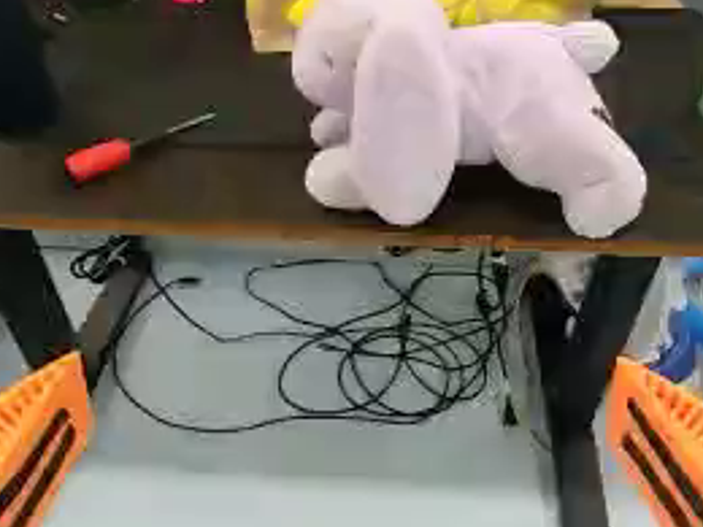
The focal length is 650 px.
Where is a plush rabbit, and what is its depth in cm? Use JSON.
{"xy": [417, 98], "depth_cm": 47.5}
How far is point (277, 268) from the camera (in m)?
1.41
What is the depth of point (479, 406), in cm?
114.9
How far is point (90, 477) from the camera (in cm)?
103.8
